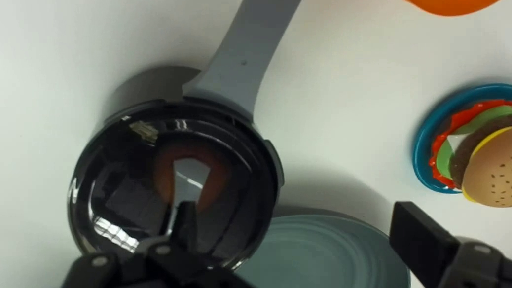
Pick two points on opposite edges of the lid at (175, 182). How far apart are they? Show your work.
Real span ~ 11.0 cm
Opposite edges: (74, 175), (277, 190)
Span in the image = sqrt((277 - 74)**2 + (190 - 175)**2) = 204 px
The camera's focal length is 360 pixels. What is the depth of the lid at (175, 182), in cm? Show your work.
Distance from the camera = focal length * real span / span in the image = 360 * 11.0 / 204 = 19.4 cm
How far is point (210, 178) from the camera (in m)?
0.20
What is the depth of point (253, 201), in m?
0.21
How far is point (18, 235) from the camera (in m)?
0.30
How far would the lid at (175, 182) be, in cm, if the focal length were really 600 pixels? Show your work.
Distance from the camera = focal length * real span / span in the image = 600 * 11.0 / 204 = 32.4 cm
